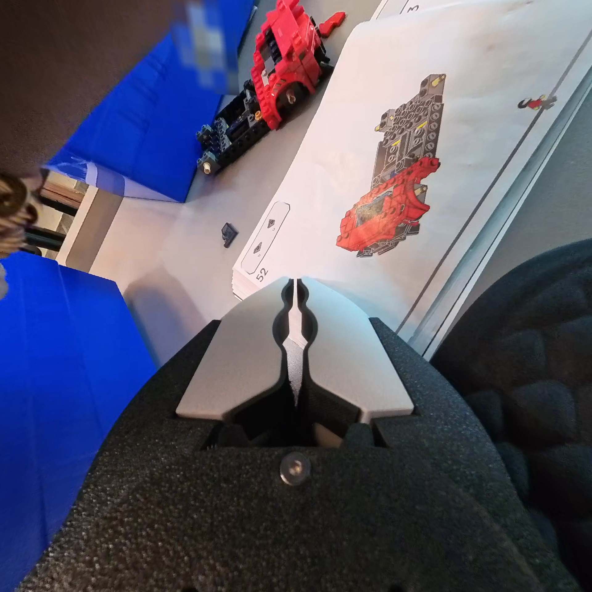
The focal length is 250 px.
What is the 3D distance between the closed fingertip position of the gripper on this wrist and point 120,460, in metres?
0.107

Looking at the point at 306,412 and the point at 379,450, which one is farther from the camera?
the point at 306,412

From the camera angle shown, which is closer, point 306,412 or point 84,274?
point 306,412

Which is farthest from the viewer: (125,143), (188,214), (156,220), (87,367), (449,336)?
(156,220)

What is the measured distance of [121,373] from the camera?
0.575ft

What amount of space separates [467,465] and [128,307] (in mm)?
307

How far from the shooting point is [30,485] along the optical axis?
9.9cm

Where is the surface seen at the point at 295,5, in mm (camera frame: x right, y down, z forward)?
(0, -198, 170)

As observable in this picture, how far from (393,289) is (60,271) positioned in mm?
281

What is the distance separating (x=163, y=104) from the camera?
0.686ft

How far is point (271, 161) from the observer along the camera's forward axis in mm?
191

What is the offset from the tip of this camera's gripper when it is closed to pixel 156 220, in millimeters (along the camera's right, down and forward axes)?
(-156, -75, 133)

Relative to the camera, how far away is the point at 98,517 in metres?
0.047

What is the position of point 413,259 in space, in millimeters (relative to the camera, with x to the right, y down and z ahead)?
(55, -17, 116)

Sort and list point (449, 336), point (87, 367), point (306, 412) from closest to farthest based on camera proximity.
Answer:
point (449, 336)
point (306, 412)
point (87, 367)

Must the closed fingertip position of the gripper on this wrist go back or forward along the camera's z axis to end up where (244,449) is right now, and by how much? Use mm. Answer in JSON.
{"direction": "back", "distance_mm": 91}

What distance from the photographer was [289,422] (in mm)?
133

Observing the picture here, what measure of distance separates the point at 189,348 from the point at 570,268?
0.126m

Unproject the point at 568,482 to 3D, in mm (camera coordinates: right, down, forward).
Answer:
(73, 50, 67)

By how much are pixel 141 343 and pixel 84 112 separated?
0.186 m

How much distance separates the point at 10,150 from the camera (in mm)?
68

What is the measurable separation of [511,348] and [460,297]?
2.8 cm

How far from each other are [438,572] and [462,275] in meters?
0.098

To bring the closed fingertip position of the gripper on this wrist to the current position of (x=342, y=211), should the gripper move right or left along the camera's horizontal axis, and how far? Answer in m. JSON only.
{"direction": "right", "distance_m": 0.027}

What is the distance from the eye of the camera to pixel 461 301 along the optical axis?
0.104 m

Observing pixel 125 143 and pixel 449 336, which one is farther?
pixel 125 143

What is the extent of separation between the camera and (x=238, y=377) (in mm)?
73
